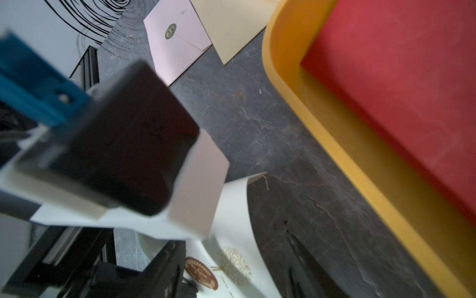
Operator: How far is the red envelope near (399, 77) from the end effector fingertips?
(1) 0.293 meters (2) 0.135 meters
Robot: (2)
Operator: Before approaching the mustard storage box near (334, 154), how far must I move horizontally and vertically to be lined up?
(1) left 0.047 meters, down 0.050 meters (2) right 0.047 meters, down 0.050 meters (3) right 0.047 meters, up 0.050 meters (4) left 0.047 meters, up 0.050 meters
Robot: (3)
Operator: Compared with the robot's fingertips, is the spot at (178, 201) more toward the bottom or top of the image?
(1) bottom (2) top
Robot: (2)
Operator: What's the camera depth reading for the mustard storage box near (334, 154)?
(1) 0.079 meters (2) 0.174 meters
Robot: (1)
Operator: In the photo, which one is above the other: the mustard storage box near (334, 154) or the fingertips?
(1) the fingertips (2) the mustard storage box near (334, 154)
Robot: (2)
